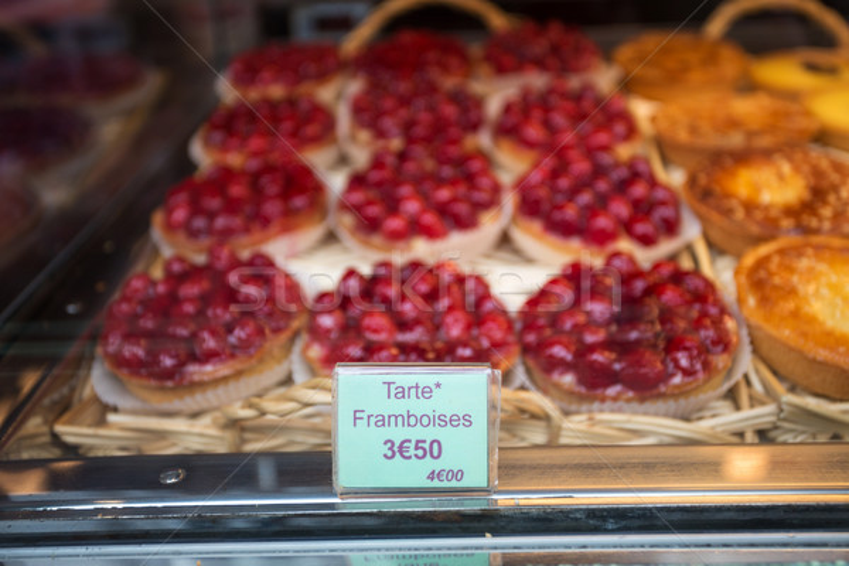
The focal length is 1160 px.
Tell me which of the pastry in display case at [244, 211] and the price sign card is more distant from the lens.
pastry in display case
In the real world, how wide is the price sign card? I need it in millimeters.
61
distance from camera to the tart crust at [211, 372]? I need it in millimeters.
535
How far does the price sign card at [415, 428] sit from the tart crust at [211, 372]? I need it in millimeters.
139
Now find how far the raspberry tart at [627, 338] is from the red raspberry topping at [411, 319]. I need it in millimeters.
100
